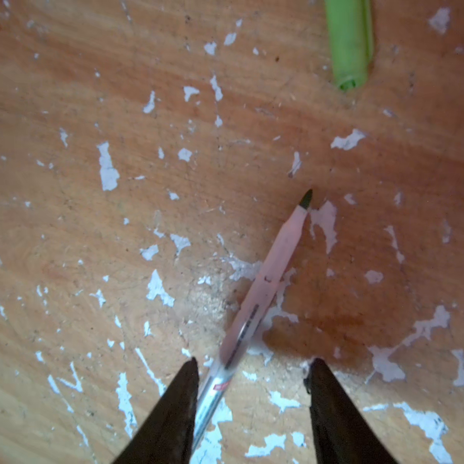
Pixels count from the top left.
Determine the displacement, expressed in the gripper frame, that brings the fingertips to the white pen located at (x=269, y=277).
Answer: right: 0.7 cm, then up: 2.1 cm, then forward: 2.5 cm
